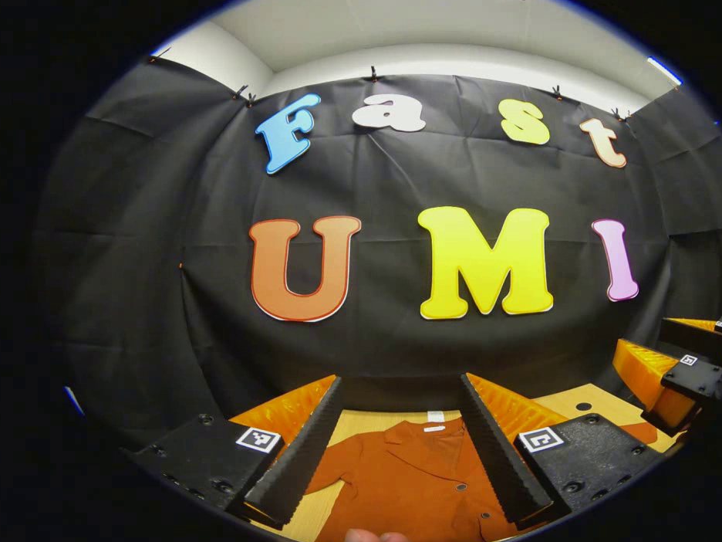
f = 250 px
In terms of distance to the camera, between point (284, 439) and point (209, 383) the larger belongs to point (209, 383).
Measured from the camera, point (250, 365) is 26.6 inches away.
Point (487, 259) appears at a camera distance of 20.8 inches.
